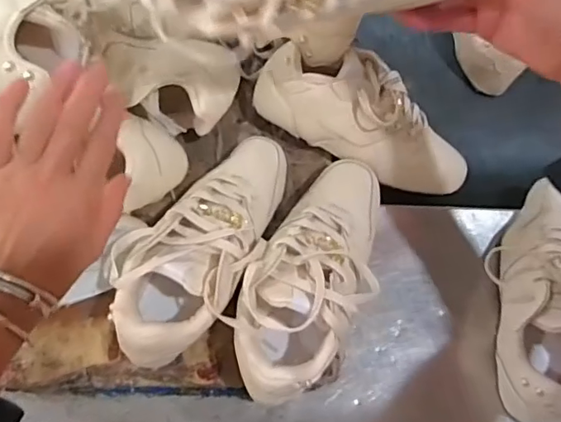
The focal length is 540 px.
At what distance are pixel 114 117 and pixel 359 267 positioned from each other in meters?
0.271

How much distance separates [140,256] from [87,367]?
0.420 ft

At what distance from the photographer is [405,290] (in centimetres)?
57.6

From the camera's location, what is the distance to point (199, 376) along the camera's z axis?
1.684 feet

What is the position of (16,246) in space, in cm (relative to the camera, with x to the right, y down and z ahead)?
(-15.1, 2.0, 30.8)

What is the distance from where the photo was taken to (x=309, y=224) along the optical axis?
51.1 centimetres

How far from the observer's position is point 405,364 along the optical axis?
549 millimetres

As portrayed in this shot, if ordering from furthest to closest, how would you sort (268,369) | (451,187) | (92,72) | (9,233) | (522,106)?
(522,106) → (451,187) → (268,369) → (92,72) → (9,233)

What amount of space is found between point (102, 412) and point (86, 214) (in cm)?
27.5

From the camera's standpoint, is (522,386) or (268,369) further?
(522,386)

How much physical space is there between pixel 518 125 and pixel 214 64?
1.387 feet

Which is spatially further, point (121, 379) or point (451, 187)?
point (451, 187)

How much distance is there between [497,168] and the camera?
749mm

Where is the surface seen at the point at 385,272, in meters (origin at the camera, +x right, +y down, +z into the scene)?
(0.114, 0.067, 0.581)

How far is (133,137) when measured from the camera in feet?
1.657

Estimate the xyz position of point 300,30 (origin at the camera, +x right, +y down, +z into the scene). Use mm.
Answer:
(20, -185, 551)

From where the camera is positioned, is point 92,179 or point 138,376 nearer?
point 92,179

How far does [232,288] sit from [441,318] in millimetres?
232

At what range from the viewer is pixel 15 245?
0.308 metres

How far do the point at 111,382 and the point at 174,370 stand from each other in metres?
0.063

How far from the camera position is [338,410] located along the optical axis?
0.529 metres

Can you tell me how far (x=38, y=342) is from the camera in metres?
0.518

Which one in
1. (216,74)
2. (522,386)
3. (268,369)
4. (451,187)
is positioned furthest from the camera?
(451,187)
